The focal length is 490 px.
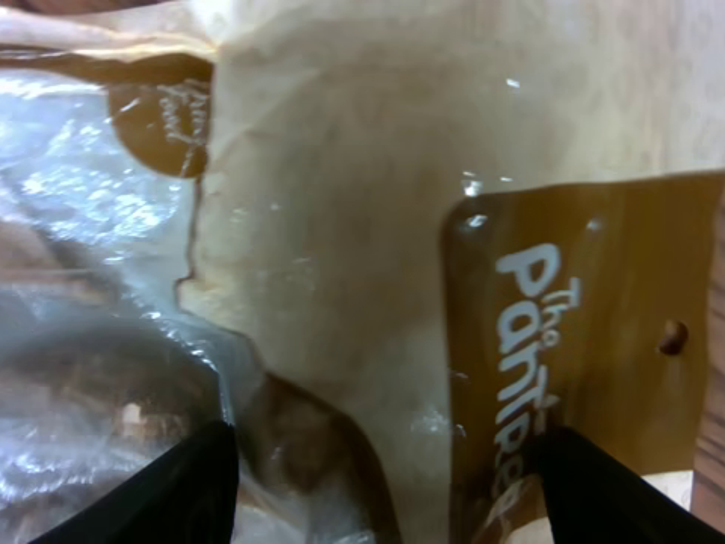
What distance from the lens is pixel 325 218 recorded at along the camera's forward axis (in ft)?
0.295

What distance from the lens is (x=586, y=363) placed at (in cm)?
9.5

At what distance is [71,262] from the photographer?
3.49 inches

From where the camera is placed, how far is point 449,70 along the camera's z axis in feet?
0.287

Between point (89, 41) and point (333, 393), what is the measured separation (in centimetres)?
7.4

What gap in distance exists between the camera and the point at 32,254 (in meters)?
0.088

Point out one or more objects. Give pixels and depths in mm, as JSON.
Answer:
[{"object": "bag", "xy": [367, 197], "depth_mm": 90}]

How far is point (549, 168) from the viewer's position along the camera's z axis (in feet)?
0.296

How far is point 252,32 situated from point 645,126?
0.245 feet

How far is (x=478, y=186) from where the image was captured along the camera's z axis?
0.090 metres

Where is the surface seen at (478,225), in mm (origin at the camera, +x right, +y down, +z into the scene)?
(21, -8, 89)

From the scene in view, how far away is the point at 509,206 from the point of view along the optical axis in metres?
0.089

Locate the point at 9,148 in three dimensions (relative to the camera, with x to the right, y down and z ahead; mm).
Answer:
(-59, -21, 86)

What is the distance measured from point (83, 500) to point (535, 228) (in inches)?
3.84

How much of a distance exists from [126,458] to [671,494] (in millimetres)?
118
